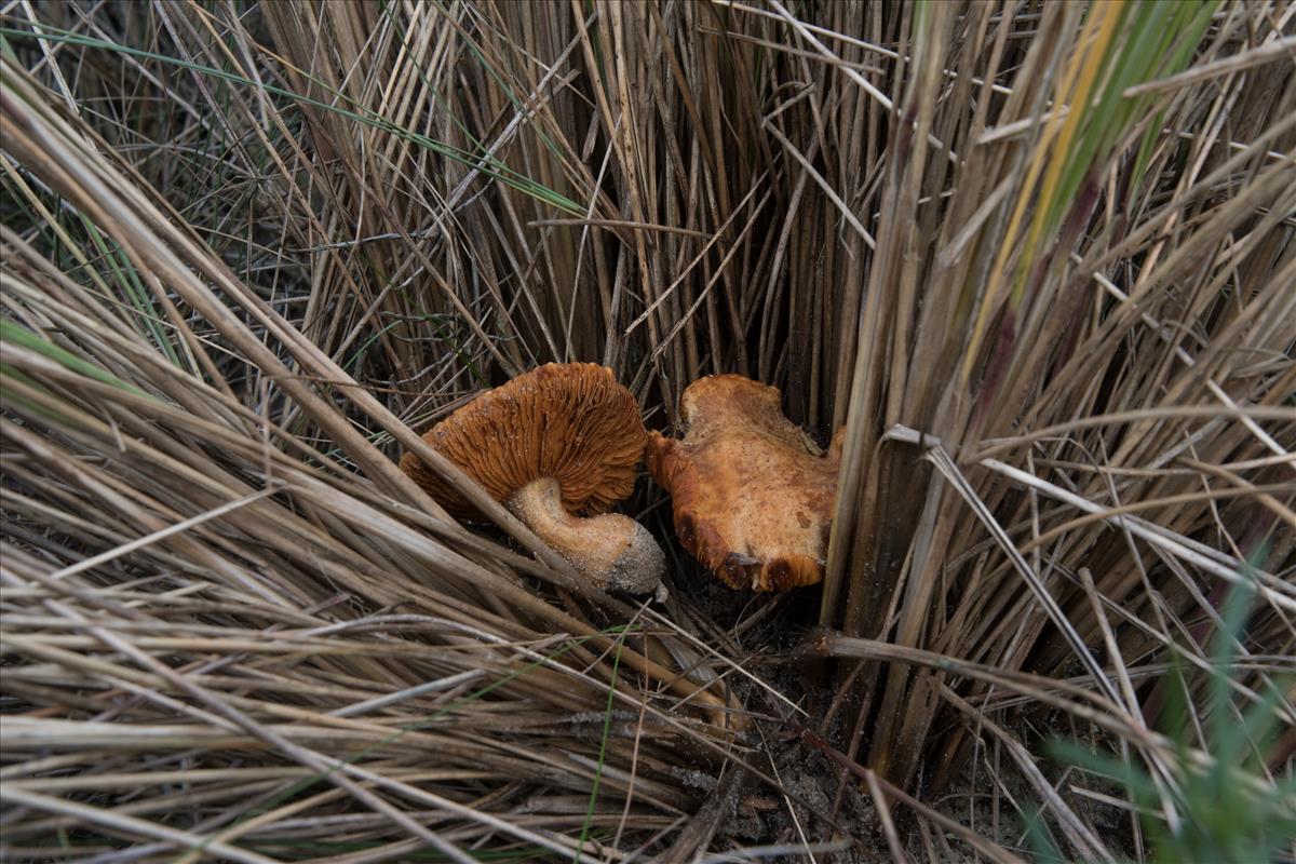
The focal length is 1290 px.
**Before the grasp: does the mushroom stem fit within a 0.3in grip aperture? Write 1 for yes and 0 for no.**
0

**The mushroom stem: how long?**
2.0in

